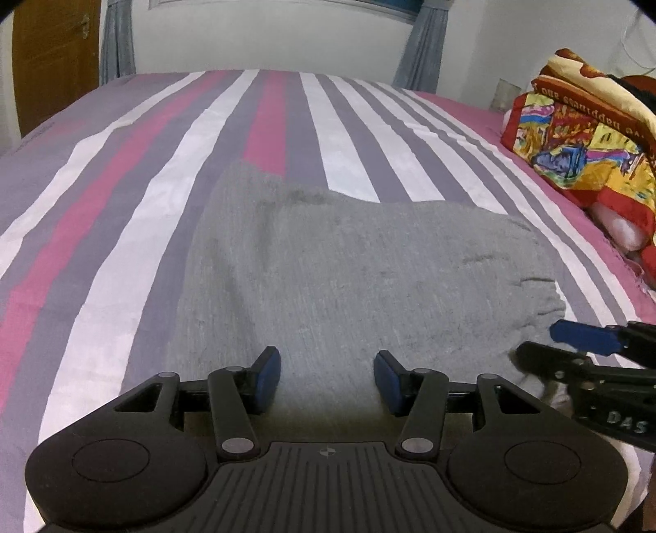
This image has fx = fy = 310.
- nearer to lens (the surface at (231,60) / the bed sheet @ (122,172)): The bed sheet @ (122,172)
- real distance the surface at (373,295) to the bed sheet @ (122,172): 34.7 cm
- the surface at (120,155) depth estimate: 34.0 cm
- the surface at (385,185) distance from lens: 36.4 cm
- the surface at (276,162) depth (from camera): 35.9 cm
